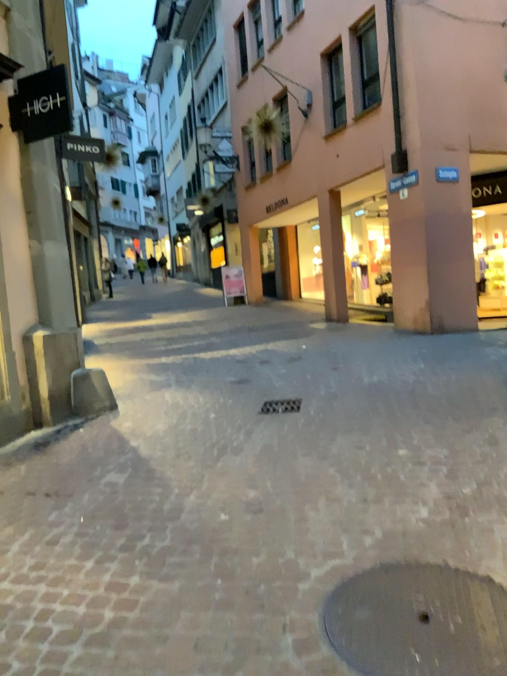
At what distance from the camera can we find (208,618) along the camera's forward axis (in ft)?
6.78

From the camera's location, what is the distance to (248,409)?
15.1 ft

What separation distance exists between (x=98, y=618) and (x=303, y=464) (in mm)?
1625

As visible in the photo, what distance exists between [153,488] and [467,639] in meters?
1.95

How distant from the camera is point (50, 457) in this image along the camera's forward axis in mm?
4000

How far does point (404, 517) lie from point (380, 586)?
1.90 feet

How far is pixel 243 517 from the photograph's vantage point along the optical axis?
2855mm

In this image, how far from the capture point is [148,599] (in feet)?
7.32

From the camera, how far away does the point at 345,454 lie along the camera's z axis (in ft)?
11.8

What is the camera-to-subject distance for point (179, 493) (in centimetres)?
321

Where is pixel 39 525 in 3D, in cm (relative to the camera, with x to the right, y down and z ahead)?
(-111, 102, 295)

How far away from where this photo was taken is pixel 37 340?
4871mm

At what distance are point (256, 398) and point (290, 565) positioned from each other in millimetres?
2552

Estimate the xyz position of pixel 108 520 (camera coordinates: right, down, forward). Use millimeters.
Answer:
(-750, 987, 2943)

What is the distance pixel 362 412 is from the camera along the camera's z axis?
4.39m

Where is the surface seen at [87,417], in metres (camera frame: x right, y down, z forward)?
(-1.39, 0.73, 4.77)

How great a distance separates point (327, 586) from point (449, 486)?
1.06m
